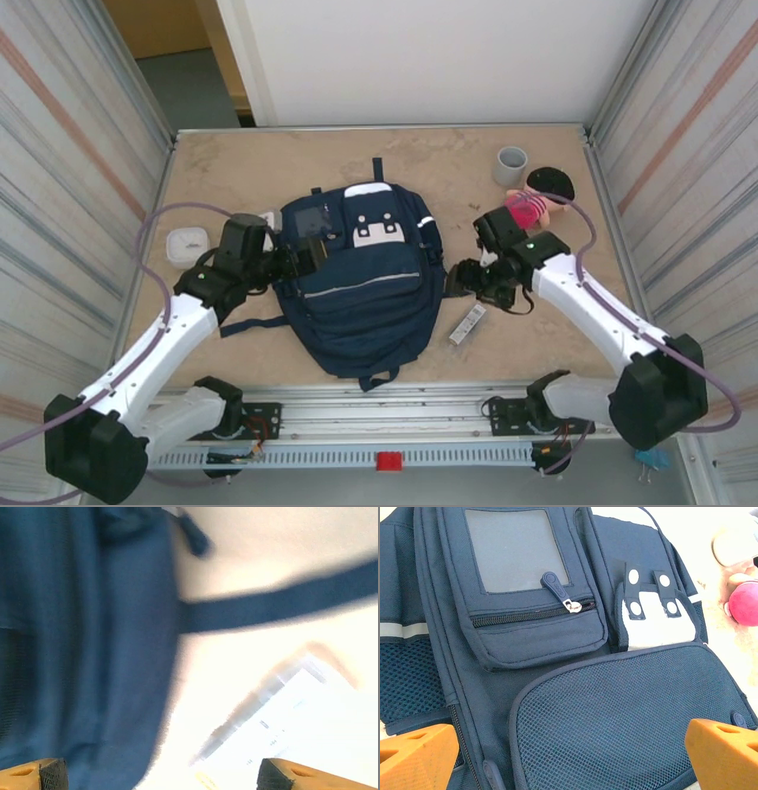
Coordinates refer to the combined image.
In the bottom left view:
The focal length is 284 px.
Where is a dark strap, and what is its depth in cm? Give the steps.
Pixel: (291, 600)
Edge pixels: (285, 588), (292, 618)
Size in pixels = sqrt((292 - 285)^2 + (618 - 588)^2) = 31 px
Actual size: about 1.9 cm
Depth = focal length * actual size / size in pixels = 284 * 1.9 / 31 = 17.4 cm
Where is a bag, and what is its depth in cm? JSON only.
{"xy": [39, 642], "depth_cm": 14.4}
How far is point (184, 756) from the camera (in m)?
0.23
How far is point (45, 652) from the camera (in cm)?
14.5
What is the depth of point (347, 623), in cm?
16.6
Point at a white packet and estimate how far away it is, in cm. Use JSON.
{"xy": [283, 728], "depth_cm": 19.4}
